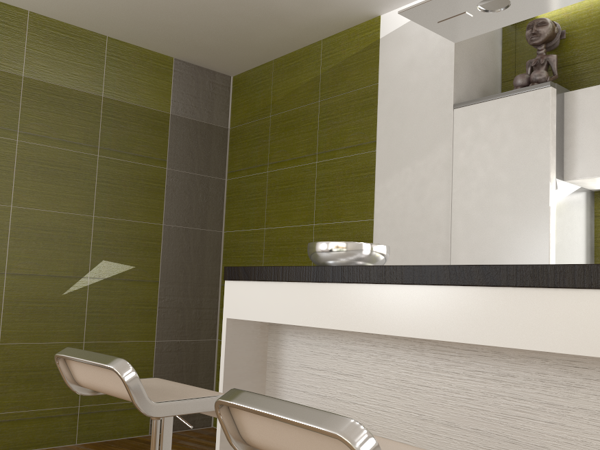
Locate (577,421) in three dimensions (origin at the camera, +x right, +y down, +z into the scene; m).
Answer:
(0.68, 0.48, 1.49)

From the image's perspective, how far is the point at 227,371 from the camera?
228cm

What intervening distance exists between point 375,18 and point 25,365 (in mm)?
3043

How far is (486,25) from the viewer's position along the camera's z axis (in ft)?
6.90

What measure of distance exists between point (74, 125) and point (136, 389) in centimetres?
292

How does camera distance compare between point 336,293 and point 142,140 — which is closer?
point 336,293

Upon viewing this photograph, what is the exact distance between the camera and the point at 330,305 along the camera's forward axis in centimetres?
188

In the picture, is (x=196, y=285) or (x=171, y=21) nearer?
(x=171, y=21)

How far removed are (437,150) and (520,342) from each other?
203 cm

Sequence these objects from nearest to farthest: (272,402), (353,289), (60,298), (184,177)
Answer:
(272,402), (353,289), (60,298), (184,177)

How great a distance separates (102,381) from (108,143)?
280 cm

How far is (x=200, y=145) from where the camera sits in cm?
467

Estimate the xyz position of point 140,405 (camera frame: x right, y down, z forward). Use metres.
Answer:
(-0.41, 0.46, 1.54)

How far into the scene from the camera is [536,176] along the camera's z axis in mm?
2865

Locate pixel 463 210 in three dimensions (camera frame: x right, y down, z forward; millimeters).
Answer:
(841, -72, 3145)

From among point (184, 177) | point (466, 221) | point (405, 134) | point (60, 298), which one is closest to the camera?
point (466, 221)

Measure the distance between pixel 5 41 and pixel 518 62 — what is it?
3095mm

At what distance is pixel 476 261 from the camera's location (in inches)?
120

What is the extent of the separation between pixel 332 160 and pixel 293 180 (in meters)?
0.40

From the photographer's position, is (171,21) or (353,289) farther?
(171,21)

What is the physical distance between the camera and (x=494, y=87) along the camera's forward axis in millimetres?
3545

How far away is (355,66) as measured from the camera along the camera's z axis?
3853 millimetres

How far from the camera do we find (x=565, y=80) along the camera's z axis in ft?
10.8
